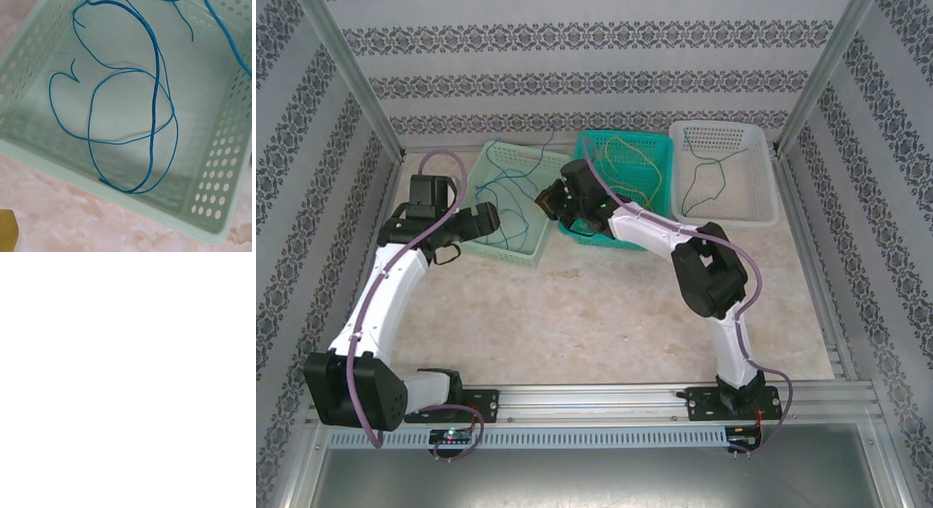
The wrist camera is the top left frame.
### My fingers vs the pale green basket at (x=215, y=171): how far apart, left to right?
Maybe 92 mm to the right.

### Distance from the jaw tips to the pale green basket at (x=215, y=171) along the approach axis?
Looks like 166 mm.

